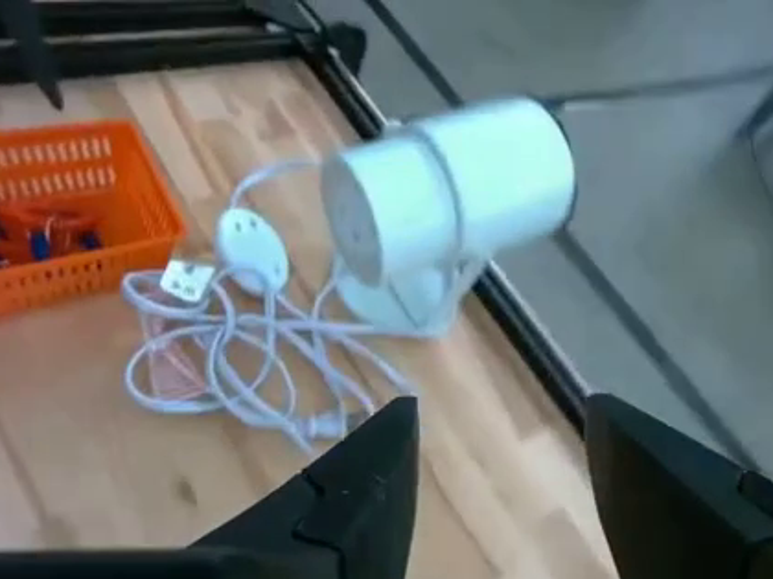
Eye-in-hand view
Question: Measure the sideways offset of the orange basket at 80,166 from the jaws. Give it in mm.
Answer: Left 282 mm.

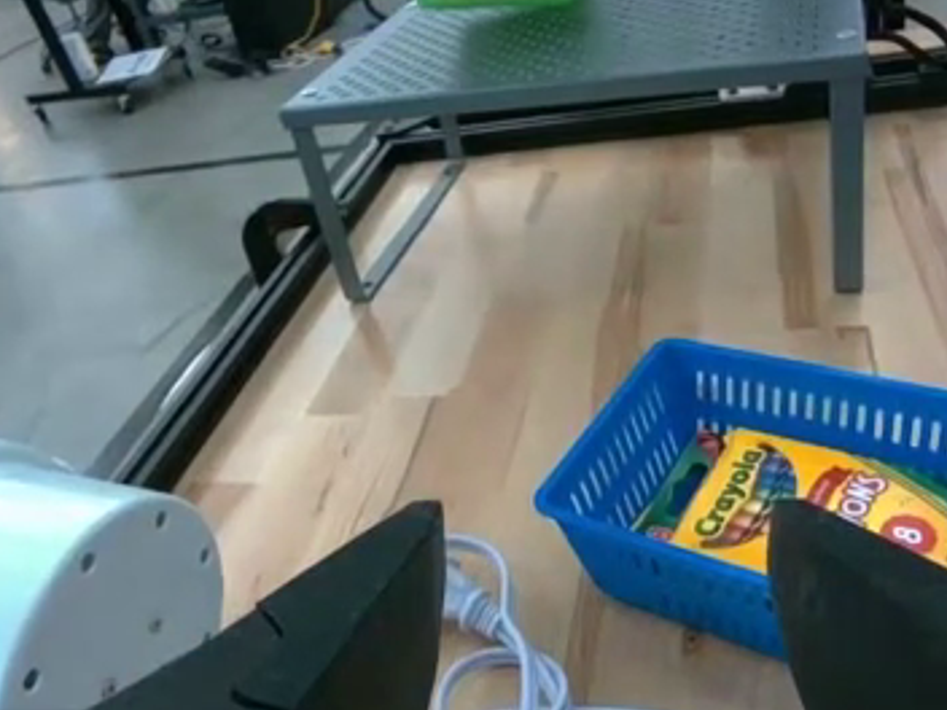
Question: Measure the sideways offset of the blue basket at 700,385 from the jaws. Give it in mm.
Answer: Right 63 mm.

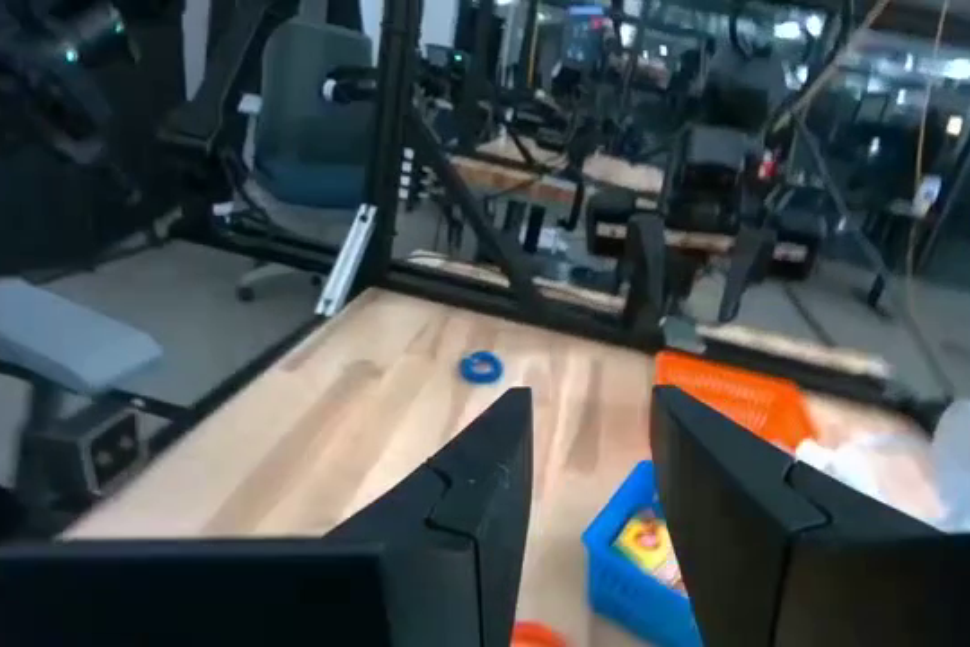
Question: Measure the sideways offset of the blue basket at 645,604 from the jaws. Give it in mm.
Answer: Right 46 mm.

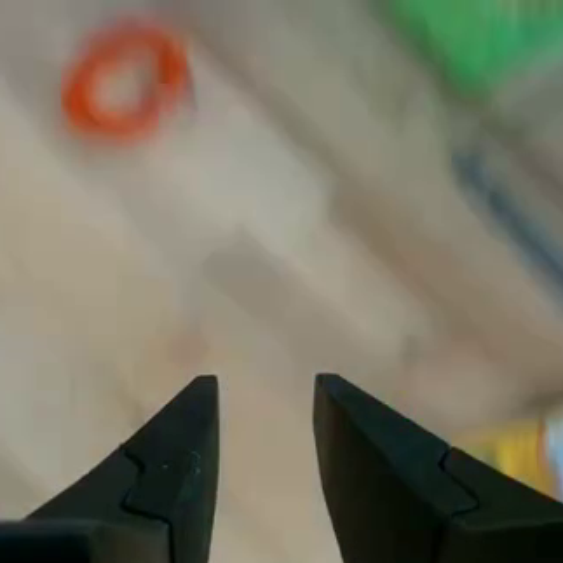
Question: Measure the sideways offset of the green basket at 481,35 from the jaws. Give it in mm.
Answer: Right 109 mm.

